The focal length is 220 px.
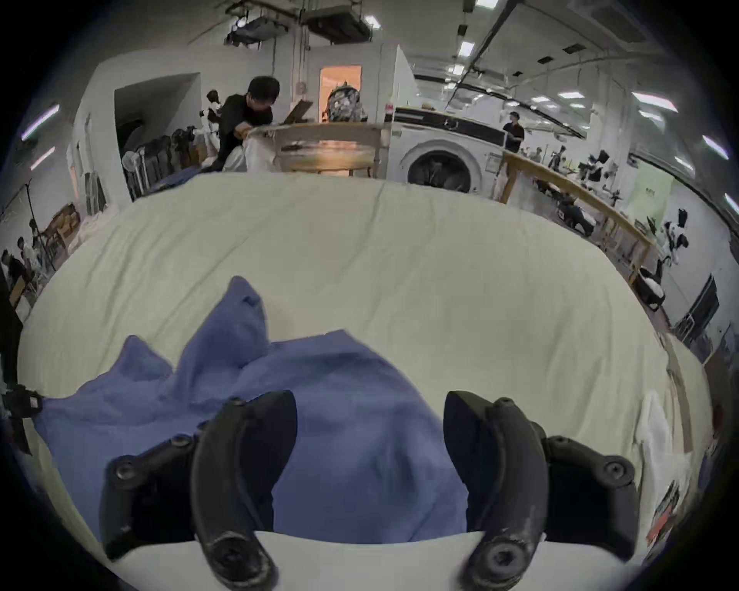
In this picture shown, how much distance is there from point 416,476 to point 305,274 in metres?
0.248

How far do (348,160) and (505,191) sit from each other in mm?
1058

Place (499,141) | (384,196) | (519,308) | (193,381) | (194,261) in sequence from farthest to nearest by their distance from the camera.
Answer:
1. (499,141)
2. (384,196)
3. (194,261)
4. (519,308)
5. (193,381)

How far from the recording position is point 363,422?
0.146 metres

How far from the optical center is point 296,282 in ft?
0.858

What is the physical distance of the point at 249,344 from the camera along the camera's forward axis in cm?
17.8

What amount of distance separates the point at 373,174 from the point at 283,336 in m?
1.453

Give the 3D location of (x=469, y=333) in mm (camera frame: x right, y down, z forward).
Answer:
(110, 42, 221)

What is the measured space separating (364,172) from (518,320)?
4.639 feet

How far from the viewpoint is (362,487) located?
0.113 meters

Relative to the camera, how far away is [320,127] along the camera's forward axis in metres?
1.045

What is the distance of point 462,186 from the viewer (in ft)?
3.459

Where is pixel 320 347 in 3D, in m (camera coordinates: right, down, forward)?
(-0.043, 0.046, 0.186)

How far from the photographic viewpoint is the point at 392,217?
0.404 meters

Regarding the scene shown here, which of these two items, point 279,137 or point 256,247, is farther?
point 279,137

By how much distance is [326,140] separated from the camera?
1.152 metres

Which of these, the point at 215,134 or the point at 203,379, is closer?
the point at 203,379

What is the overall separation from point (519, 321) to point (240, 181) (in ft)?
2.757

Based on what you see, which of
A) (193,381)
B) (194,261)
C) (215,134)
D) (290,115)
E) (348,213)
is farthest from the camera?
(215,134)

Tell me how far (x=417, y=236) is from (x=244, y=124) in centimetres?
153.1

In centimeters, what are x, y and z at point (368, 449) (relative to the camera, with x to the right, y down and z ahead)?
(-0.1, 11.0, 13.2)

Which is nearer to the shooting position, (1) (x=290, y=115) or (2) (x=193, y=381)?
(2) (x=193, y=381)

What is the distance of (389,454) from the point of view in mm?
130
